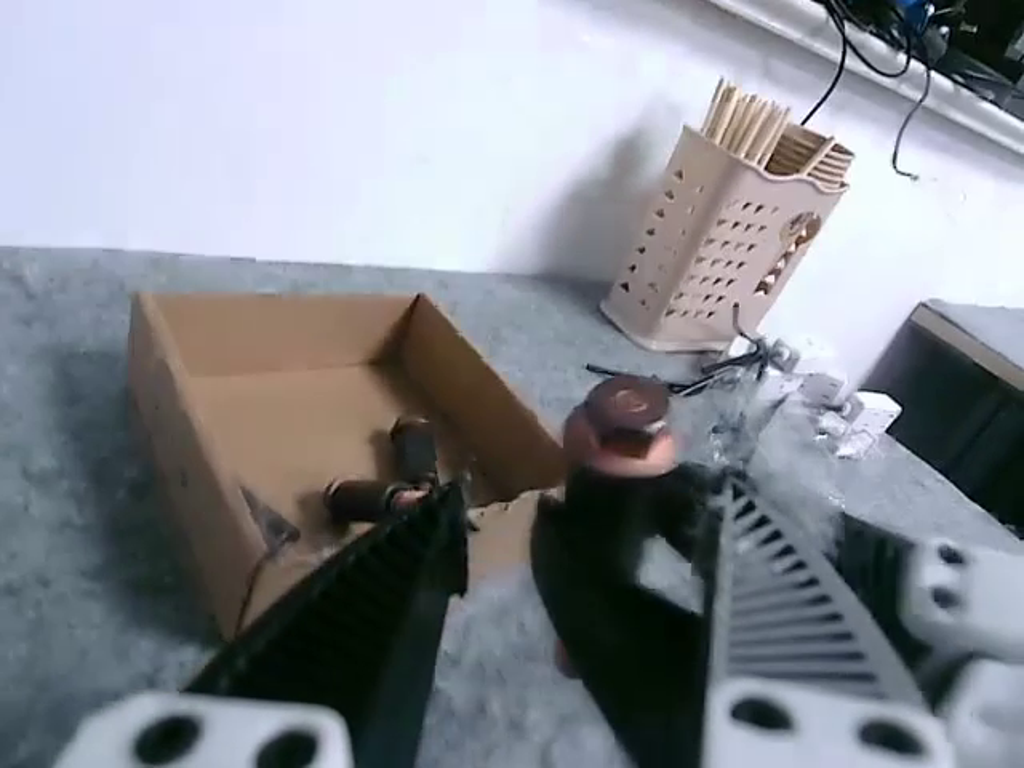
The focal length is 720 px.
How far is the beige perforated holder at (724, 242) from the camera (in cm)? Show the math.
Real size ≈ 15.3 cm
Opposite edges: (675, 349), (760, 170)
Size in pixels = √((760 - 675)² + (349 - 170)²) = 198 px
Distance = focal length · real size / size in pixels = 720 · 15.3 / 198 = 55.6 cm
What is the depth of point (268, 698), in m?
0.079
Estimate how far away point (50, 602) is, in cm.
24.1
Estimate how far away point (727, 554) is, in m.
0.097
